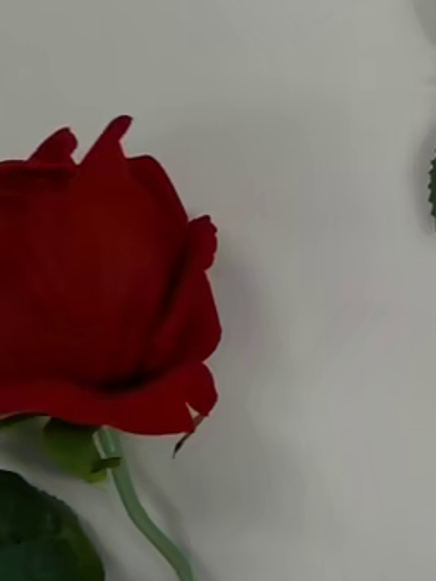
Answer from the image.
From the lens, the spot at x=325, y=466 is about 19.4 centimeters away.
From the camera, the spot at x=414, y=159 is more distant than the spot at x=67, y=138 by 3.4 centimeters.
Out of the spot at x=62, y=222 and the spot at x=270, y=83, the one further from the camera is the spot at x=270, y=83.
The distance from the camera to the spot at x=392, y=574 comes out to 18.9 centimeters.
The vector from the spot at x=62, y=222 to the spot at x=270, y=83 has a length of 9.1 centimeters.
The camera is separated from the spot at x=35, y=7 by 21.7 centimeters.
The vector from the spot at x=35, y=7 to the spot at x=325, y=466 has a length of 16.7 centimeters.
